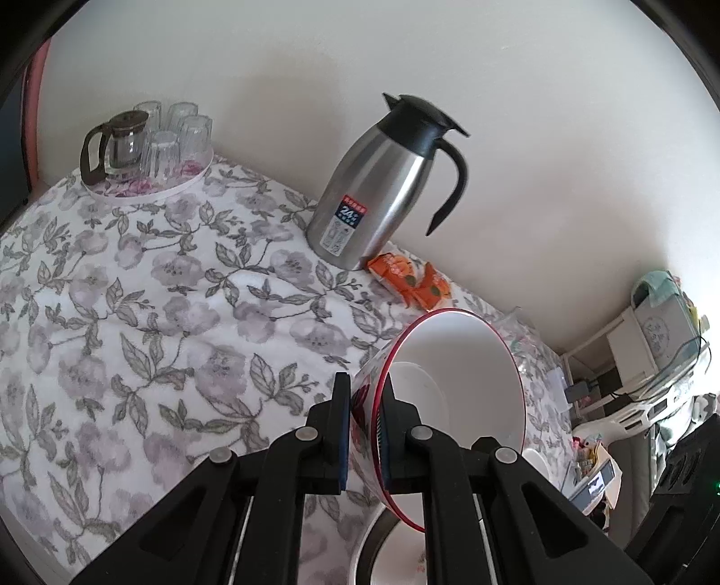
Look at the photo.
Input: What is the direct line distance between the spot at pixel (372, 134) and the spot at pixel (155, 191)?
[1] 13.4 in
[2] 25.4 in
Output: [1] 13.4 in
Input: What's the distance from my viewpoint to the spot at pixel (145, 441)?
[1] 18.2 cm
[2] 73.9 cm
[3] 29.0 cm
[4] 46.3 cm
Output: [1] 18.2 cm
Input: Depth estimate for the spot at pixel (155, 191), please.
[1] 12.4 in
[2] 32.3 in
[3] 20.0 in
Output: [1] 12.4 in
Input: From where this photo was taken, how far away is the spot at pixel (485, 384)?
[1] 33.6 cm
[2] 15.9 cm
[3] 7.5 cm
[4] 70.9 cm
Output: [2] 15.9 cm
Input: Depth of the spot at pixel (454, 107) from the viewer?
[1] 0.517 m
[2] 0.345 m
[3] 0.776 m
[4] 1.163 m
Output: [2] 0.345 m
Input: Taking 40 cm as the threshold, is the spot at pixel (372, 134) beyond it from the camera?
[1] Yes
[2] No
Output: [2] No
